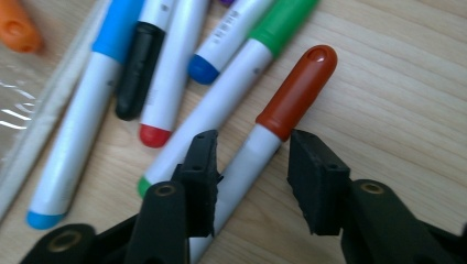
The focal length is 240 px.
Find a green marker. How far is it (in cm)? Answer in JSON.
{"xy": [271, 34], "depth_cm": 10.8}
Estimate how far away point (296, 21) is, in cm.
11.0
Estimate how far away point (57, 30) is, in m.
0.135
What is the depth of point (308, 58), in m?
0.105
